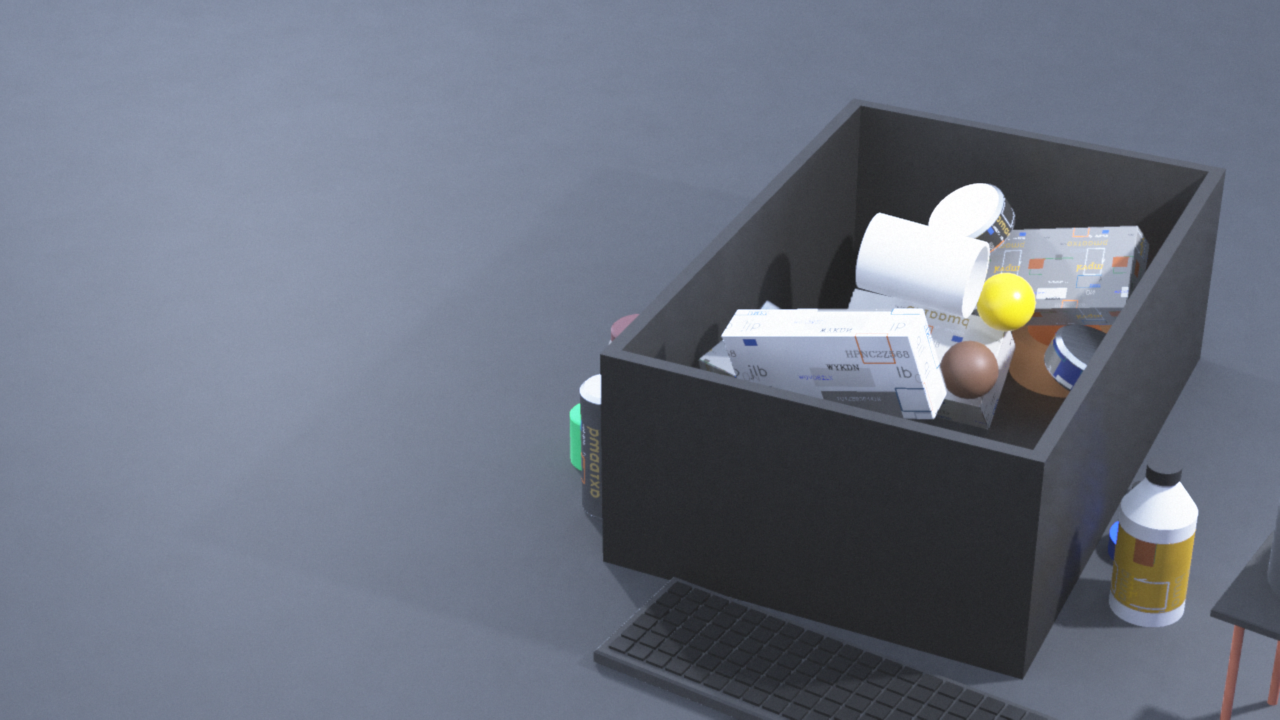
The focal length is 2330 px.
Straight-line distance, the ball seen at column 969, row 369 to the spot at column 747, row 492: 1.1 feet.
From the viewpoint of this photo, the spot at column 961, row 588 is 6.5 feet away.
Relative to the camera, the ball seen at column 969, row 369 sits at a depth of 7.3 feet.
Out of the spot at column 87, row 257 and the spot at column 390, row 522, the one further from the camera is the spot at column 87, row 257.
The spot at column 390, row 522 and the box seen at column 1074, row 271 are 2.4 feet apart.
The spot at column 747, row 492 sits 6.6 feet from the camera.
